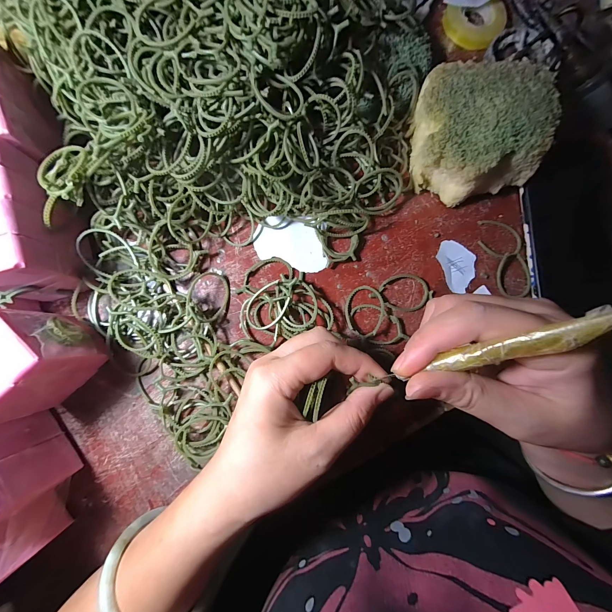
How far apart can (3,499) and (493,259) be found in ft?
1.26

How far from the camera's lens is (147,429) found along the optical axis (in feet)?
0.73

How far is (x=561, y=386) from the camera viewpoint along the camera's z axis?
0.420 feet

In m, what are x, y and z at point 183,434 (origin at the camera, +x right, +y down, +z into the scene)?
(-0.092, 0.097, 0.208)

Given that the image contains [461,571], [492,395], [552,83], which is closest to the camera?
[492,395]

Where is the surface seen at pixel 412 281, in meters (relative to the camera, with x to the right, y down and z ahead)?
(0.095, -0.022, 0.242)

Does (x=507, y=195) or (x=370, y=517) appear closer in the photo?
(x=370, y=517)

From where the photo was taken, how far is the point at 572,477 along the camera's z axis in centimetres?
19.6

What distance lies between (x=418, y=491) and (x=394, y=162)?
0.29 m

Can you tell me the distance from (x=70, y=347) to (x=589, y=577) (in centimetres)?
34.0

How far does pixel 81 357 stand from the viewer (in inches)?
7.50

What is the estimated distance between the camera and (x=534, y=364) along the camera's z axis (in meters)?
0.13

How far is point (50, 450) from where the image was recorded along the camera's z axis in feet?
0.65

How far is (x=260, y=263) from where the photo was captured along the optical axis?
239 millimetres

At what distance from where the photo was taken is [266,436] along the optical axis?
147 mm

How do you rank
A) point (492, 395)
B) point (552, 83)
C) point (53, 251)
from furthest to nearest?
1. point (552, 83)
2. point (53, 251)
3. point (492, 395)

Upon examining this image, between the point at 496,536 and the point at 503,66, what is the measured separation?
340 millimetres

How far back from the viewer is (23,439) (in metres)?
0.19

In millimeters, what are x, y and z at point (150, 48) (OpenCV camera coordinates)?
(-108, -179, 189)

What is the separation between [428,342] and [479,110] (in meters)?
0.20

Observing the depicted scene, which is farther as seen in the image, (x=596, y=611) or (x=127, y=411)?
(x=127, y=411)

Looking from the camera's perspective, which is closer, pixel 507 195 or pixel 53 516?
pixel 53 516

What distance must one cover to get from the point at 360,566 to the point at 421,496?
7.6 centimetres
